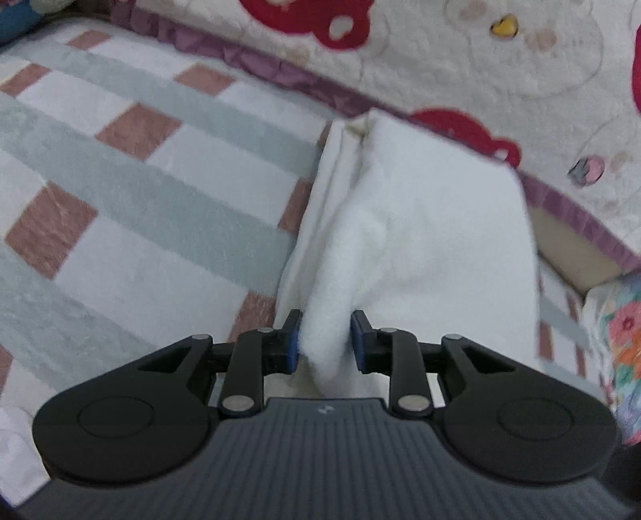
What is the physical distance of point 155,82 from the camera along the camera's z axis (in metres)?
0.280

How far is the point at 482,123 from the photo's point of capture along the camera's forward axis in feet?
1.235

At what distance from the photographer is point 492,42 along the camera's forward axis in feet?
0.927

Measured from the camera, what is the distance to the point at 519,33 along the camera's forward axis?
0.257 metres

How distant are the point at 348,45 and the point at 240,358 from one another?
0.417m

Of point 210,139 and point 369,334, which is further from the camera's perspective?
point 210,139

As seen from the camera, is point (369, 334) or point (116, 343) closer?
point (369, 334)

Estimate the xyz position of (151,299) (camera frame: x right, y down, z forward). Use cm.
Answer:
(-11.4, 3.3, 17.2)

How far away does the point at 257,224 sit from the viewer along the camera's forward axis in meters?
0.243

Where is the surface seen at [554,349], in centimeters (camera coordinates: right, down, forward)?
(39.0, 16.8, 37.1)

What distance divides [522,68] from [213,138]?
0.418m

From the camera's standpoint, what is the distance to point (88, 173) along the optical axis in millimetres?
189

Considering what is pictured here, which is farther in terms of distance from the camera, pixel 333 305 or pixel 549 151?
pixel 549 151

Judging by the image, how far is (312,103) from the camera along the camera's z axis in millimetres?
392

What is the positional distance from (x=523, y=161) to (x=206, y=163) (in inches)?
18.18

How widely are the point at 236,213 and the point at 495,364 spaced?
216mm

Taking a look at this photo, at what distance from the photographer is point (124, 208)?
7.62 inches

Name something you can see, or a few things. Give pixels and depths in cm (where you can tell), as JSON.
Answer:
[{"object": "bed", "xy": [132, 208], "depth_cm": 19.7}, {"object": "white fluffy cloth", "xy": [440, 224]}]
